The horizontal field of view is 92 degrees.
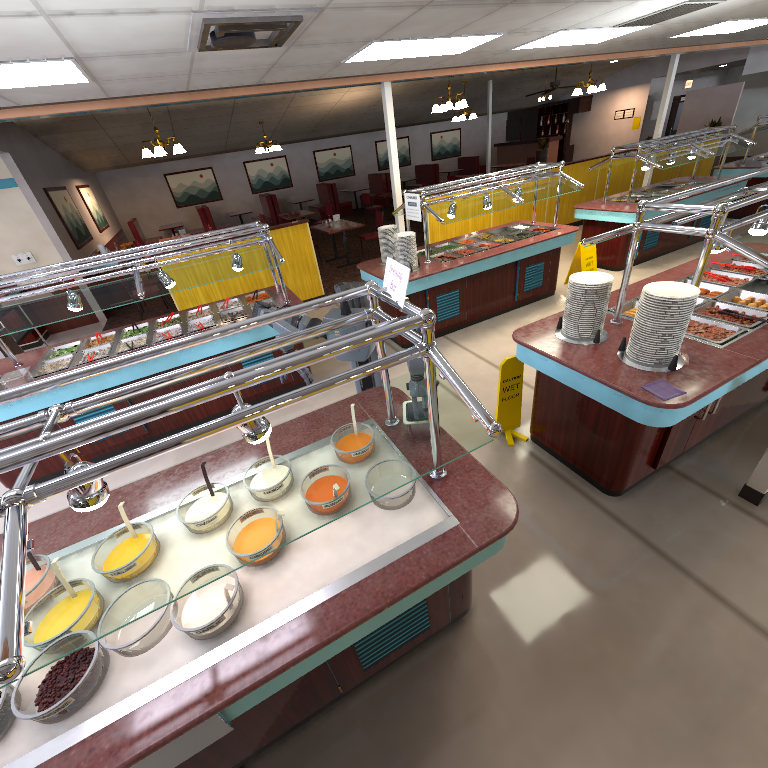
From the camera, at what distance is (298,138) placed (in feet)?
36.010

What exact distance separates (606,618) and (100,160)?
12469mm

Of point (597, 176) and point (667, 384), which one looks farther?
point (597, 176)

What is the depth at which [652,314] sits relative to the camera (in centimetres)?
181.3

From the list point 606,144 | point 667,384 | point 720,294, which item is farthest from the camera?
point 606,144

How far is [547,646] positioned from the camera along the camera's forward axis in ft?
5.469

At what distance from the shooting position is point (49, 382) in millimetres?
1083

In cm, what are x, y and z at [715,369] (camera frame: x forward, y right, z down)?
(181.9, 165.0, -7.2)

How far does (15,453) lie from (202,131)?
10.300 metres

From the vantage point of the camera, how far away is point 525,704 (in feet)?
4.958

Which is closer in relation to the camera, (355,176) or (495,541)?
(495,541)

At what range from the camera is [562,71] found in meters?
10.298

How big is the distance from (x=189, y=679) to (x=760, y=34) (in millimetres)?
9780

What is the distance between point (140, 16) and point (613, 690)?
3.567 m

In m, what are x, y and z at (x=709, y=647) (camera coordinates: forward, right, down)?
(1.586, 1.413, 1.144)

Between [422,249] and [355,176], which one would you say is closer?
[422,249]

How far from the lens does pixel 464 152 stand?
15.727m

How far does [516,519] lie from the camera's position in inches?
50.39

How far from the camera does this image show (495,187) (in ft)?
13.121

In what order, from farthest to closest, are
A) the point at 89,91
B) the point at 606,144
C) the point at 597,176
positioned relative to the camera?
the point at 606,144
the point at 597,176
the point at 89,91

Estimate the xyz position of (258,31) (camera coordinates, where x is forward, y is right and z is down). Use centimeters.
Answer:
(192.2, -66.0, -185.4)

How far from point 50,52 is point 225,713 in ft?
10.011

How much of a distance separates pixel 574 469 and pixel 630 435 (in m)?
0.550
